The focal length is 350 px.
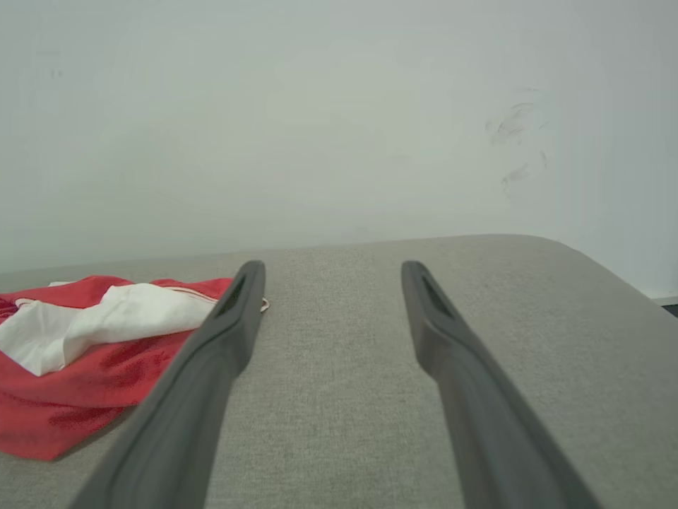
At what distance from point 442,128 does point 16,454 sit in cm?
63.5

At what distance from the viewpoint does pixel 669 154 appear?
62.1 cm

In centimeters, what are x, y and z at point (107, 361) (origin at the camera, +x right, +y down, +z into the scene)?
(-14.5, 6.7, 20.8)

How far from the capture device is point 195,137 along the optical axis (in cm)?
56.5

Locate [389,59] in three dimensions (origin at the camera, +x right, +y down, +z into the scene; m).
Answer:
(0.079, -0.305, 0.531)

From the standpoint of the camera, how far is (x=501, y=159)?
23.99 inches

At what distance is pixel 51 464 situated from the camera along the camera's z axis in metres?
0.198

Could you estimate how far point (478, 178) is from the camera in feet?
2.044

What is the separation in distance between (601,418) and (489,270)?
0.604 ft

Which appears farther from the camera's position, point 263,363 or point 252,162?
point 252,162

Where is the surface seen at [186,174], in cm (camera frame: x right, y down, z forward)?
(-27.0, -14.2, 59.1)

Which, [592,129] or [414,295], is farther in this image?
[592,129]

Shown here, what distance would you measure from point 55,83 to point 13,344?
0.523m

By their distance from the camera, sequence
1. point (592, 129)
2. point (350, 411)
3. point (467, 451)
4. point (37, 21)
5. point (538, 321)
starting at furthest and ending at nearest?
point (592, 129)
point (37, 21)
point (538, 321)
point (350, 411)
point (467, 451)

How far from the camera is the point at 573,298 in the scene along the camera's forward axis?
1.097 ft

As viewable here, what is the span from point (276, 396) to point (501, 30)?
23.80 inches

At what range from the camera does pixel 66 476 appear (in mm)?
192

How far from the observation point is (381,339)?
286 mm

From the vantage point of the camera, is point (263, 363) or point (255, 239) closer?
point (263, 363)

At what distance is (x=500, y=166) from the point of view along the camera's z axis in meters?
0.615

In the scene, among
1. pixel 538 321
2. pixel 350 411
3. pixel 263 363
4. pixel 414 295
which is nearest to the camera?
pixel 414 295

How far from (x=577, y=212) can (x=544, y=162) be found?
0.132 meters
